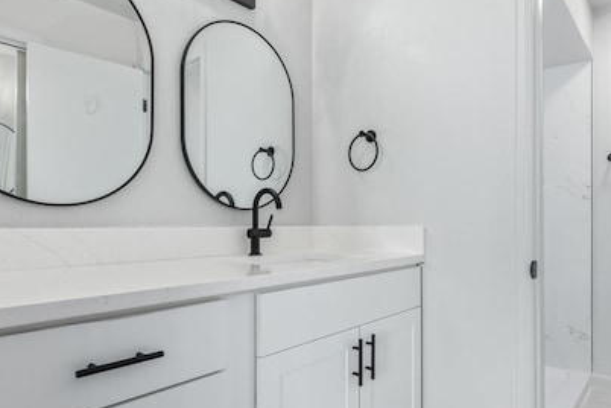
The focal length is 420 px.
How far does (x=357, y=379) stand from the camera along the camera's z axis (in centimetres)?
123

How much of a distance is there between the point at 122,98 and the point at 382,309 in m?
1.06

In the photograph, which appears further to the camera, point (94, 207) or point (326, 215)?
point (326, 215)

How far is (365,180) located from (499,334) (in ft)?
2.60

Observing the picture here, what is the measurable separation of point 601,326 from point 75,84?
121 inches

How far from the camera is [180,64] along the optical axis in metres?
1.54

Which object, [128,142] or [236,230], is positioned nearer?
[128,142]

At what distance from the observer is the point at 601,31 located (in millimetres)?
2635

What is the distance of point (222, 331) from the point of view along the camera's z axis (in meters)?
0.93

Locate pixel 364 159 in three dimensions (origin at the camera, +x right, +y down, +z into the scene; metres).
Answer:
(0.26, -0.19, 1.77)

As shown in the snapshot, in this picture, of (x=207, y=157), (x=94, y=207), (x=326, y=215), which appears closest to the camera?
(x=94, y=207)

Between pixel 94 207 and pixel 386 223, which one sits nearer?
pixel 94 207

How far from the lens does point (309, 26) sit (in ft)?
6.69

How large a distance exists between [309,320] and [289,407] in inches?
8.7

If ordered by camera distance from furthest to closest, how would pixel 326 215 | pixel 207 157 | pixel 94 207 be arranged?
pixel 326 215, pixel 207 157, pixel 94 207

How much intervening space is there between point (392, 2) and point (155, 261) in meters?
1.35

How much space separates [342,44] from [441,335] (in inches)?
51.5

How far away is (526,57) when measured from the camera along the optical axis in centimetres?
135

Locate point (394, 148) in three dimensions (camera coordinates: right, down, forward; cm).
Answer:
(36, -22, 167)

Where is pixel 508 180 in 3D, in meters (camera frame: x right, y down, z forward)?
(0.69, -0.08, 1.36)

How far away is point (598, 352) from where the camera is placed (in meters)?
2.50

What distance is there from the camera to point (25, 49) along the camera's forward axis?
48.3 inches

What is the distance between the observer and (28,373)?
69cm
